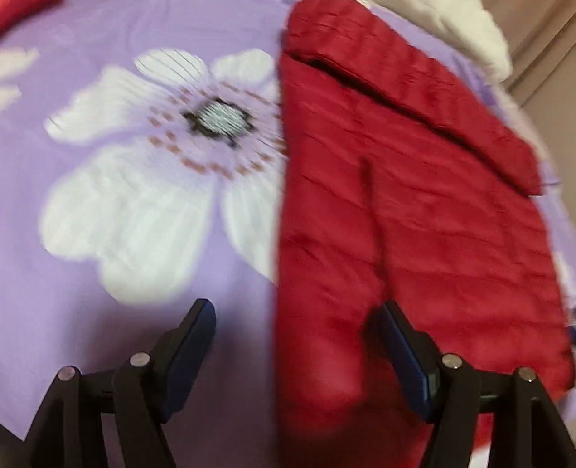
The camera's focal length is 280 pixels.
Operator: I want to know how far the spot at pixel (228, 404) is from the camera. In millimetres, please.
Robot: 91 millimetres
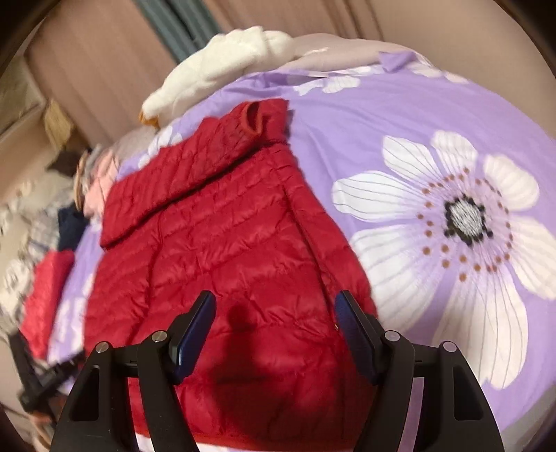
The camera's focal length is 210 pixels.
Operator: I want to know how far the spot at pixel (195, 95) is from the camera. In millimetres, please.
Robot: 529 millimetres
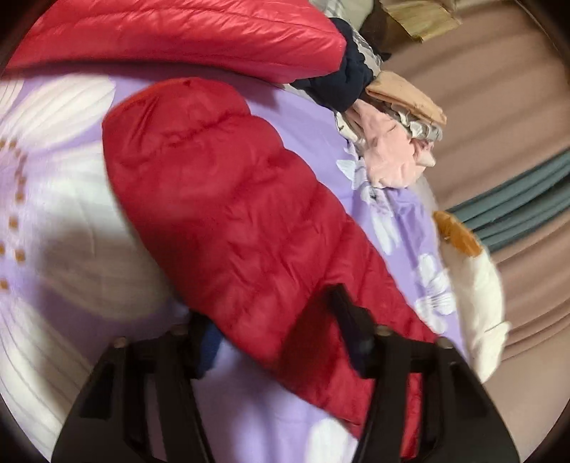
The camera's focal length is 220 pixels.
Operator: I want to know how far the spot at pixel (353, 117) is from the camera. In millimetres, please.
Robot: 392 millimetres
